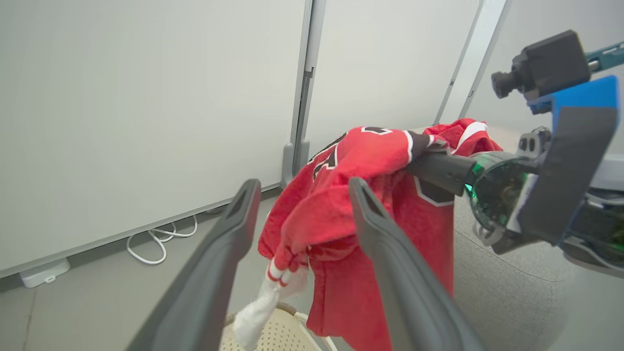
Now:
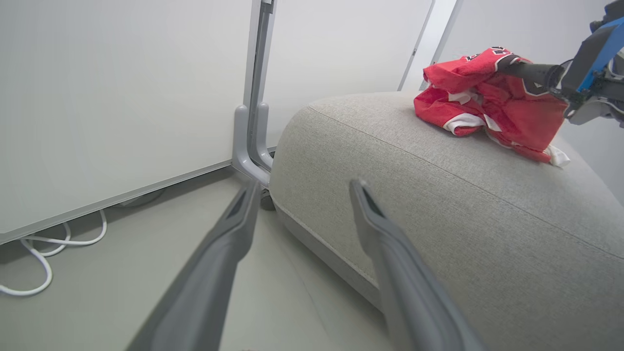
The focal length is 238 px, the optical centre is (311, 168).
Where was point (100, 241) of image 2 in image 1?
[193, 235]
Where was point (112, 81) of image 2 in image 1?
[209, 135]
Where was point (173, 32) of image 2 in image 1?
[245, 102]
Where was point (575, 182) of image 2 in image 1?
hidden
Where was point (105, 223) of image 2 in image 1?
[196, 223]
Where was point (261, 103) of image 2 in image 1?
[304, 140]
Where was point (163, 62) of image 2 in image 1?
[238, 120]
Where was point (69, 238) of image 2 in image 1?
[175, 231]
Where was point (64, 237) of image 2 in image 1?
[172, 230]
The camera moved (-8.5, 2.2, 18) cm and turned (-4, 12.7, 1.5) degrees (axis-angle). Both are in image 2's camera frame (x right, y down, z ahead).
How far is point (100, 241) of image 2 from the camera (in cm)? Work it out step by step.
In image 1: (193, 235)
Lens distortion: too large to triangulate
Depth ~ 47.3 cm
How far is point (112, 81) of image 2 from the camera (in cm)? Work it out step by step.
In image 1: (209, 135)
Lens distortion: too large to triangulate
Depth ~ 39.0 cm
